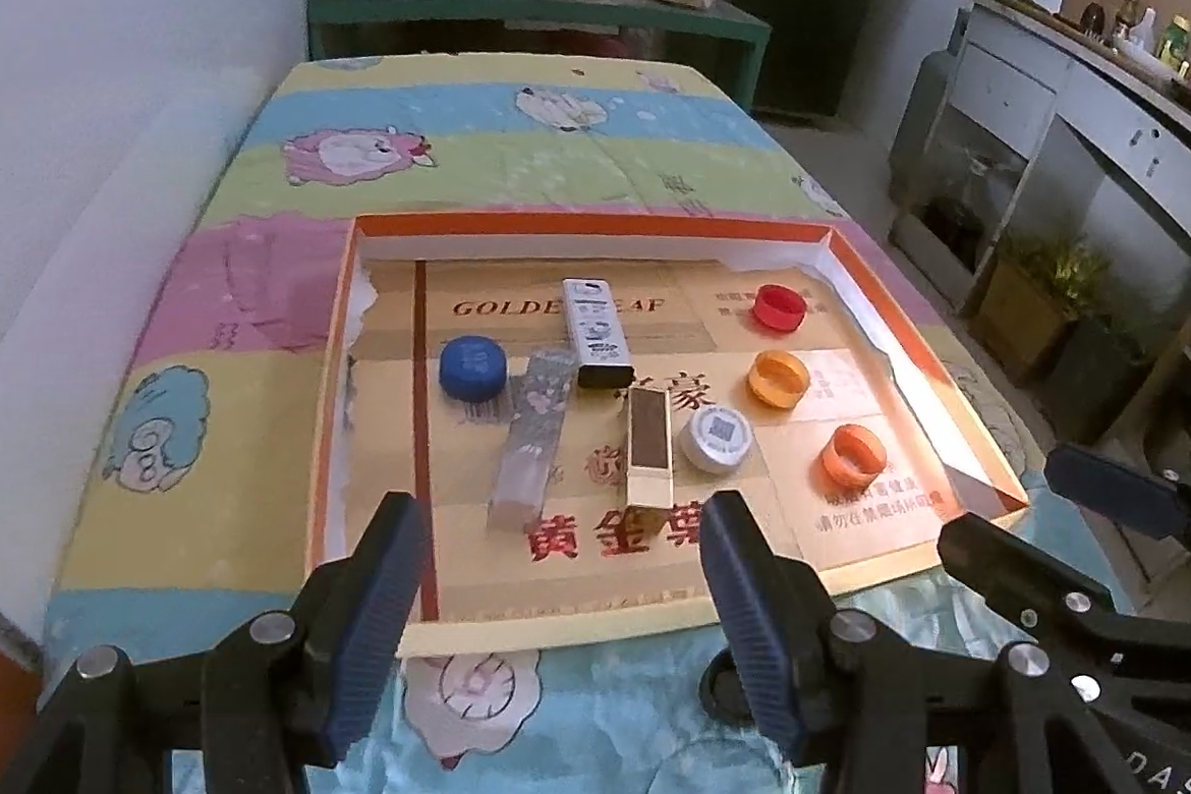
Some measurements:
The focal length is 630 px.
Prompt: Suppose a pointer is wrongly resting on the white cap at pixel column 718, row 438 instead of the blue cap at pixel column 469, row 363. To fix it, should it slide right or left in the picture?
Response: left

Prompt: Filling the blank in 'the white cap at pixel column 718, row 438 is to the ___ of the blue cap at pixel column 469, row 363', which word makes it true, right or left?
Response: right

